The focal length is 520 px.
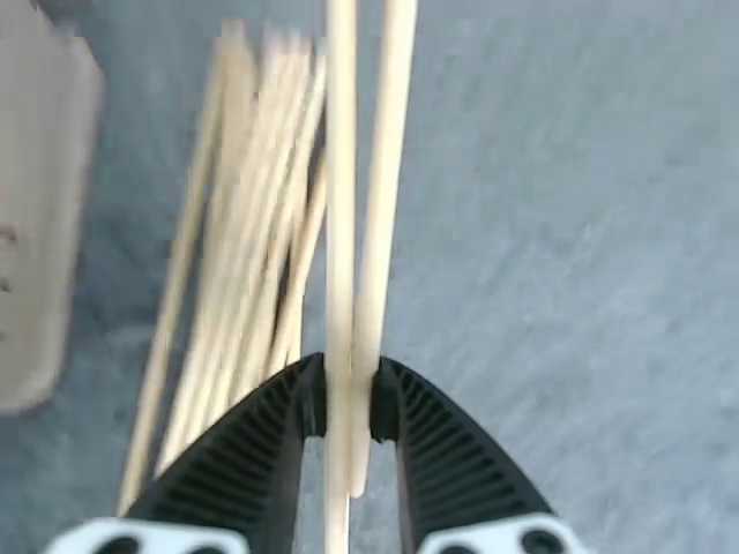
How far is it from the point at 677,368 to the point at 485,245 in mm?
93

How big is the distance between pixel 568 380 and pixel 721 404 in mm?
64

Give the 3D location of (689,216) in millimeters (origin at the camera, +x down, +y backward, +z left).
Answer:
(-26, -223, -131)

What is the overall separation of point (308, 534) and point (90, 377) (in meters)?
0.10

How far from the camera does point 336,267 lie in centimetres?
11.9

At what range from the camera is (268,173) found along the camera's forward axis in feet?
0.69

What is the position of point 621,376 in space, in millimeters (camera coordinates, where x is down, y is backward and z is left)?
(40, -213, -97)

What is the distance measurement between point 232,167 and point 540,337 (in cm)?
14.3

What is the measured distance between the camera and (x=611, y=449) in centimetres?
20.8

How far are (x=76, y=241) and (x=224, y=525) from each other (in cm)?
16.9

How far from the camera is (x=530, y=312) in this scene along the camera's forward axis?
0.21 meters

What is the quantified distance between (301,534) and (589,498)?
0.11m

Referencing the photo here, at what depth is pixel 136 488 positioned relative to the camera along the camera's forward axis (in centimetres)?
19.5

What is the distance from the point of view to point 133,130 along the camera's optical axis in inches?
8.44

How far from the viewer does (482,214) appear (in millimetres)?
218

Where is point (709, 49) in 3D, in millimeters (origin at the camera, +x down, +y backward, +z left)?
(-102, -233, -147)

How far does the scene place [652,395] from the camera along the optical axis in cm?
21.2

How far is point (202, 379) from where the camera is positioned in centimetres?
19.9
